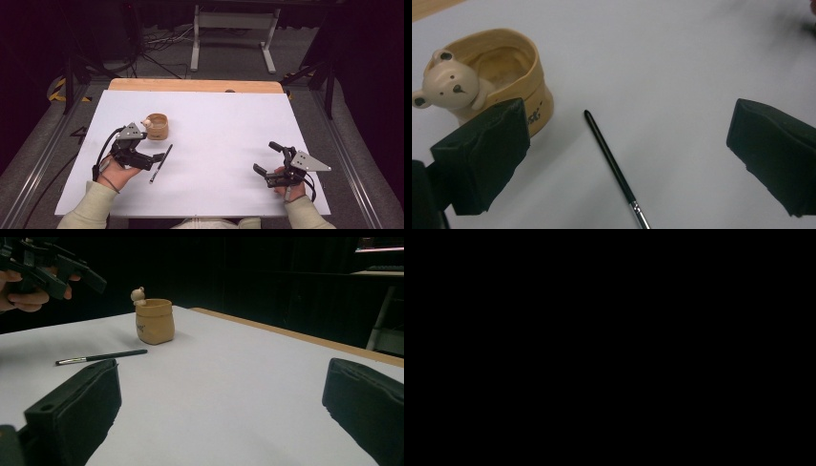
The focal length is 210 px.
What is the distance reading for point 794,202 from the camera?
5.9cm

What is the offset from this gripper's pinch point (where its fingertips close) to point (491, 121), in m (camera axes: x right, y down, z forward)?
(-0.050, -0.004, -0.045)

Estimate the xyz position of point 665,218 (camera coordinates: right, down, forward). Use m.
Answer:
(0.045, 0.089, 0.175)

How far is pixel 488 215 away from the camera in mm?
167

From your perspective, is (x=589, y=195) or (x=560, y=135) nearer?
(x=589, y=195)

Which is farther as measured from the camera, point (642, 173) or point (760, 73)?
point (760, 73)

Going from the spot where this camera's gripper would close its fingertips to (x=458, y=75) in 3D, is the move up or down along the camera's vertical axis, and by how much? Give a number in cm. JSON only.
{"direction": "up", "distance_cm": 2.8}

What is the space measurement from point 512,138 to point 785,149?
0.292 feet

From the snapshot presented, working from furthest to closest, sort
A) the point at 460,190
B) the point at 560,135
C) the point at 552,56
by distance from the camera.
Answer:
the point at 552,56 → the point at 560,135 → the point at 460,190

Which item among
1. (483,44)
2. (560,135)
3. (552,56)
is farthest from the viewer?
(552,56)

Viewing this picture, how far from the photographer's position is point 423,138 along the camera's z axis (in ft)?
0.647

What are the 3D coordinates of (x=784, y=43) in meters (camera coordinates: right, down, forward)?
(0.259, -0.107, 0.310)

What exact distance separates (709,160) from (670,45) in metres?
0.168

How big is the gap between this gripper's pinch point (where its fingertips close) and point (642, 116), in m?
0.116

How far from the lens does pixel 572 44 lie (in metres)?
0.278

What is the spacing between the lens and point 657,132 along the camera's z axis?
218 mm

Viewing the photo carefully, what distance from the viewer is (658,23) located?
1.031 feet

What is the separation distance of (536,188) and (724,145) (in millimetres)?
189

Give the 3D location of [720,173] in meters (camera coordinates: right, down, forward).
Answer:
(0.104, 0.057, 0.199)

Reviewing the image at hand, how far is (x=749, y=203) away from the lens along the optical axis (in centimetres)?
18.5

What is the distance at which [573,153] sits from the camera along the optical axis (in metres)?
0.200

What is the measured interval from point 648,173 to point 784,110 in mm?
187

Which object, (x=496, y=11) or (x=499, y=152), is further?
(x=496, y=11)

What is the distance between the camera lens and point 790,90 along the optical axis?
0.854 ft

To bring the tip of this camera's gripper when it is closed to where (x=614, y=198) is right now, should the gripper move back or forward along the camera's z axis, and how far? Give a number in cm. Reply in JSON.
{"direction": "forward", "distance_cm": 6.8}

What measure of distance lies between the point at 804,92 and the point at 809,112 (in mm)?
32

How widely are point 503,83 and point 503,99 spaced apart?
7.9 centimetres
